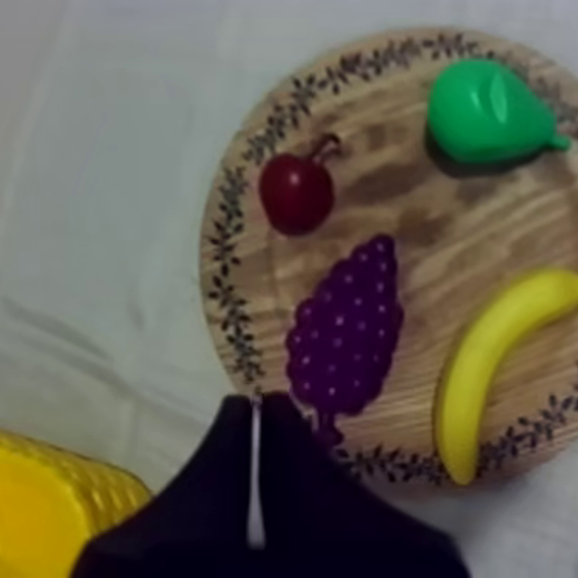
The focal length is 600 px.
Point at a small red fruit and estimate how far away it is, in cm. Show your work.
Location: (295, 183)
Edges: (260, 179), (332, 186)
Size in the image = √((332 - 260)² + (186 - 179)²) = 72 px
Real size ≈ 4.9 cm
Depth = focal length · real size / size in the image = 600 · 4.9 / 72 = 40.8 cm
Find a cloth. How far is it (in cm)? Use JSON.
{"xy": [94, 374], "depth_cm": 49.3}
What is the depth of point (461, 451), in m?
0.340
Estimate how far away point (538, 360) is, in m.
0.354
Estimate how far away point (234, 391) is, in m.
0.444
